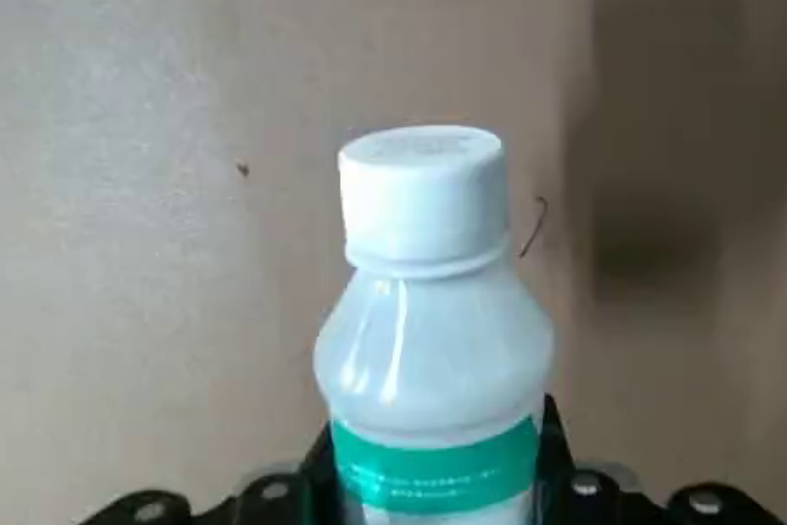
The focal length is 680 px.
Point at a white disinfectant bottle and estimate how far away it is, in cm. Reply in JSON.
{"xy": [435, 347], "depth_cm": 10.7}
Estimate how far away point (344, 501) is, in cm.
12.1
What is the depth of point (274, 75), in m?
0.180
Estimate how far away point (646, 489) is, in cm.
22.9
